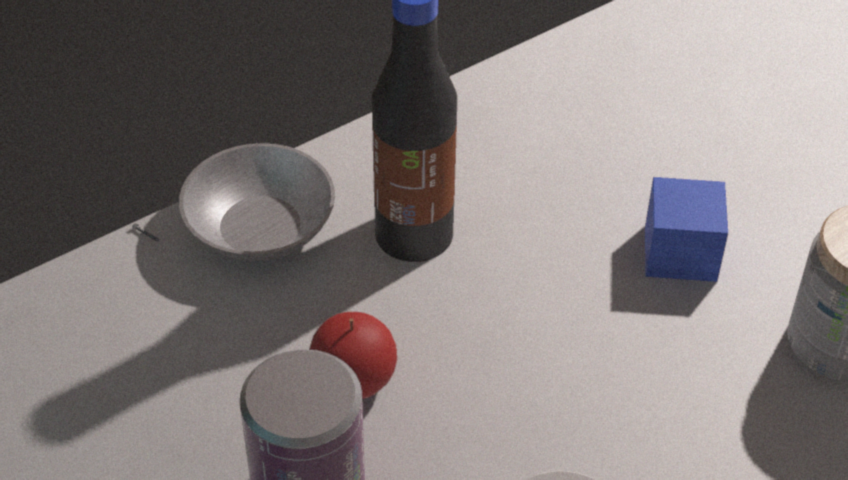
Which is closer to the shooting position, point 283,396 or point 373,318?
point 283,396

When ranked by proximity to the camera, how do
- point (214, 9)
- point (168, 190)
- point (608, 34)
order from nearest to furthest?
point (608, 34)
point (168, 190)
point (214, 9)

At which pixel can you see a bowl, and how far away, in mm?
[257,201], 1167 mm

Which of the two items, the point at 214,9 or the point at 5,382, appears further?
the point at 214,9

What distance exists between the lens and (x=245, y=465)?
1.005m

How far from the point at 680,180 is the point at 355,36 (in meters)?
1.346

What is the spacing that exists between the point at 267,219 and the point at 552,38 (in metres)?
0.322

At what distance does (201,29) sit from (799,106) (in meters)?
1.353

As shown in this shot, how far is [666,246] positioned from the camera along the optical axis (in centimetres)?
109.6

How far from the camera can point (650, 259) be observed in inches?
43.59

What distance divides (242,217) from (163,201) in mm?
1018

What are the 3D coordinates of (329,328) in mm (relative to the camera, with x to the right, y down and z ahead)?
(-64, 60, 1018)

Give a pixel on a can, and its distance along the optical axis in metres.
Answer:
[303, 418], 0.896 metres

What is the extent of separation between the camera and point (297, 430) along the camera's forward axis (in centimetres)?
89.0

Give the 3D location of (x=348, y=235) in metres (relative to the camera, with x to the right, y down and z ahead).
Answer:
(-0.058, -0.003, 1.149)

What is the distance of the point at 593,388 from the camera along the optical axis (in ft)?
3.448

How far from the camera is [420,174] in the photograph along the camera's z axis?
1.063 metres

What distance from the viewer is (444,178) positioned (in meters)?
1.079

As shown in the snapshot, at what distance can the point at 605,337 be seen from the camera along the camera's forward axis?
1082 mm
